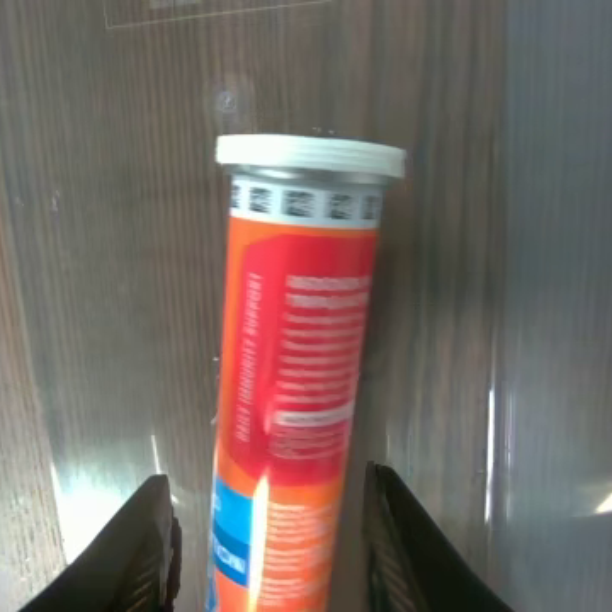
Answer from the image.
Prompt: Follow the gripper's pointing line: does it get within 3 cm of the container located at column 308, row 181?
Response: no

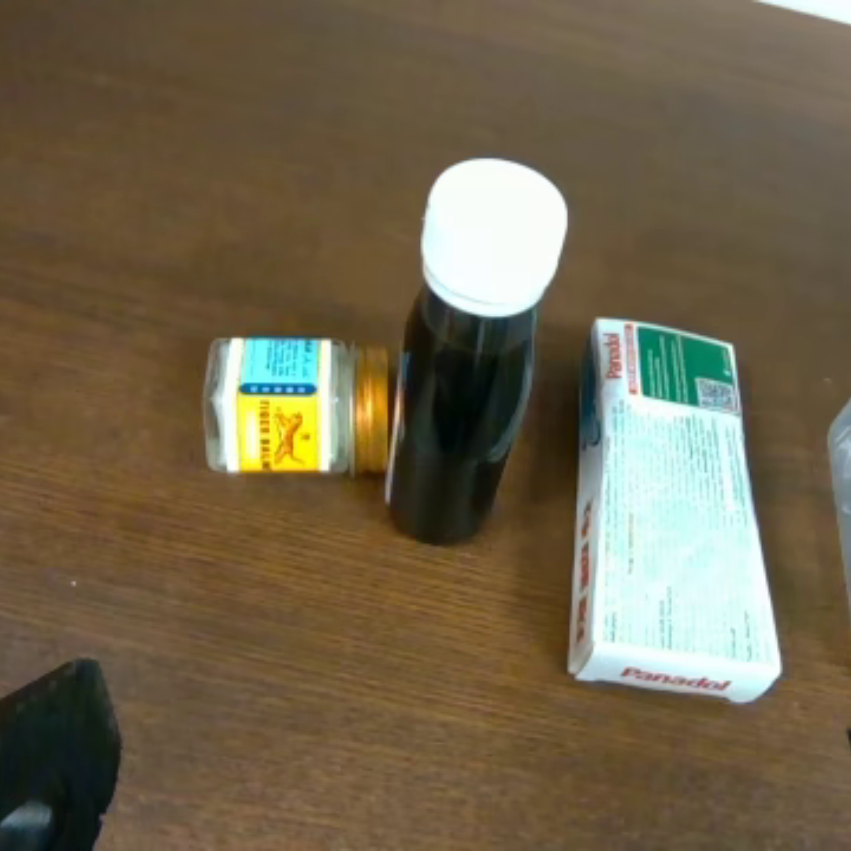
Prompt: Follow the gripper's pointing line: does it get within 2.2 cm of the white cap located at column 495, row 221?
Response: no

